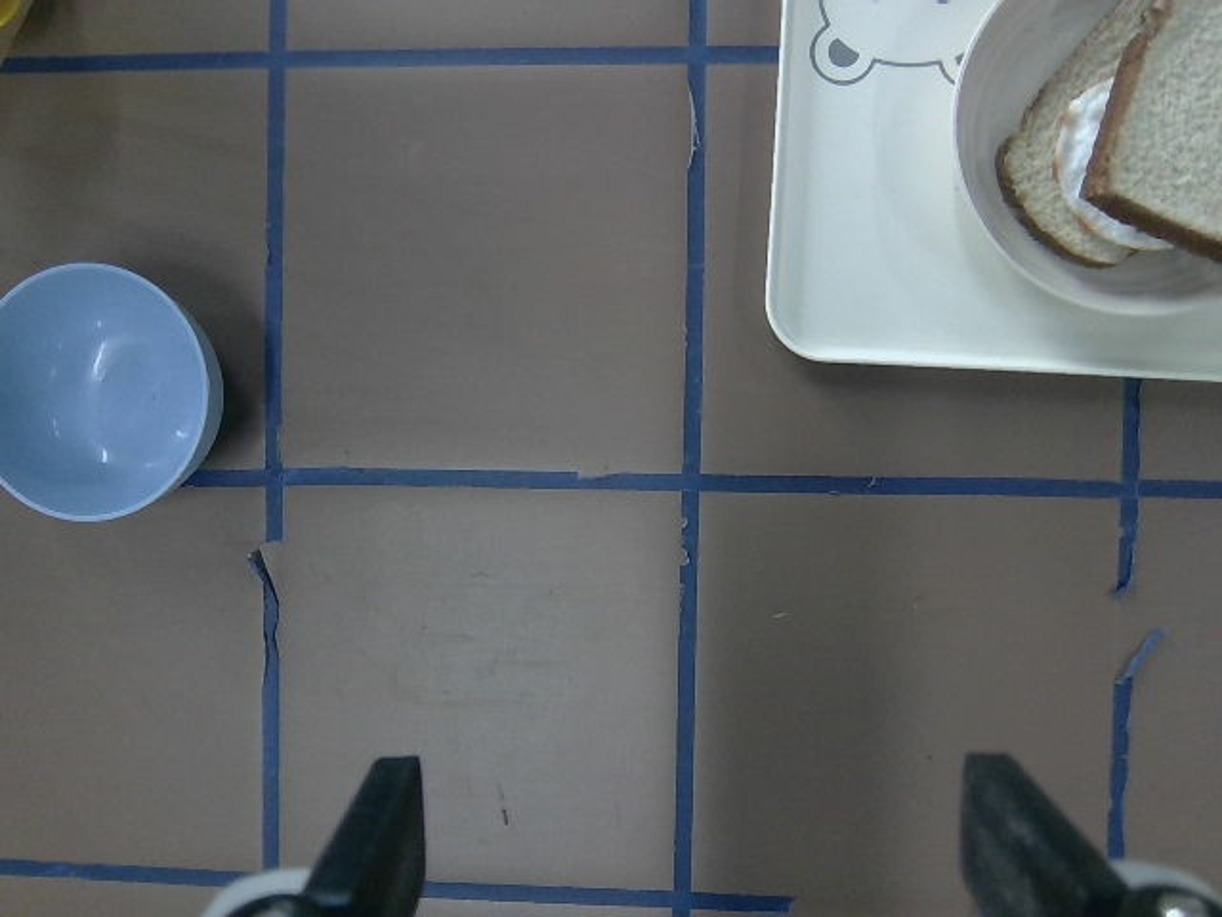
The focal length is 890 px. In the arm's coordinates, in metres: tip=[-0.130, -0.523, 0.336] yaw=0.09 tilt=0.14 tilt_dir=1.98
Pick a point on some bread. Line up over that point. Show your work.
Bread: at (1175, 115)
Where the gripper would land: (671, 577)
Error right in the picture ≈ 0.254 m
Error up in the picture ≈ 0.230 m
Picture right, in the arm's axes = (cos(yaw), sin(yaw)) = (cos(0.09), sin(0.09)) = (0.996, 0.090)
Picture up, in the arm's axes = (-sin(yaw), cos(yaw)) = (-0.090, 0.996)
Move = error right × picture right + error up × picture up = 0.254 × (0.996, 0.090) + 0.230 × (-0.090, 0.996) = (0.232, 0.252) m
New position = tip + move = (-0.130, -0.523) + (0.232, 0.252) = (0.102, -0.271) m
Length of the move = √(0.232² + 0.252²) = 0.343 m
Lined up already (within 0.02 m)? 0.343 ≥ 0.02, so no
